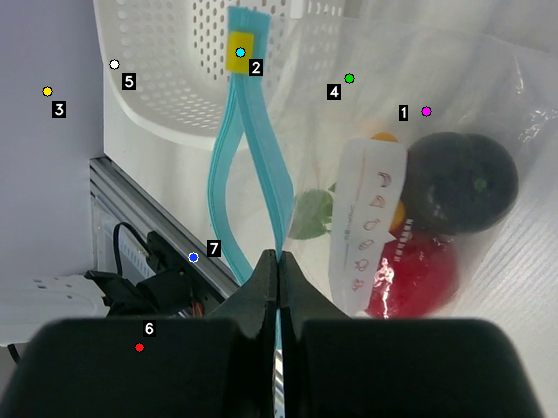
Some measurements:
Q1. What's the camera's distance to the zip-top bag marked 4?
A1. 26cm.

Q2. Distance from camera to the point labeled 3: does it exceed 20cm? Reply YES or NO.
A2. YES.

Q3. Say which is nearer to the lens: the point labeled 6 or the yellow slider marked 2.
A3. The point labeled 6.

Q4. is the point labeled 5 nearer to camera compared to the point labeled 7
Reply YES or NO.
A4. YES.

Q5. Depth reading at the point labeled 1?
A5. 23cm.

